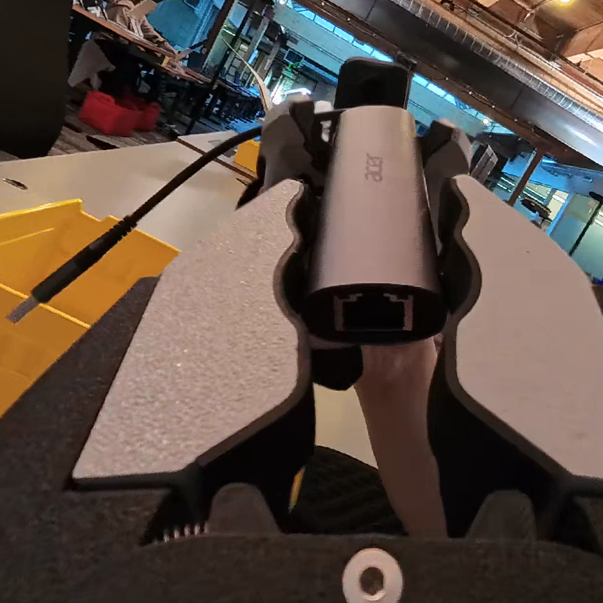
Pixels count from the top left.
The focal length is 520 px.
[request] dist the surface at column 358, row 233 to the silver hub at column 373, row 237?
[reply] 0.4cm
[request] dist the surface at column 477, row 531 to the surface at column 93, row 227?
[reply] 54.3cm
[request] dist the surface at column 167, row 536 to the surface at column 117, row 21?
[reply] 498.8cm
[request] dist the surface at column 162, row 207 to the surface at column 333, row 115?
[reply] 98.8cm
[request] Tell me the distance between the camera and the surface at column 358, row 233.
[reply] 11.8cm
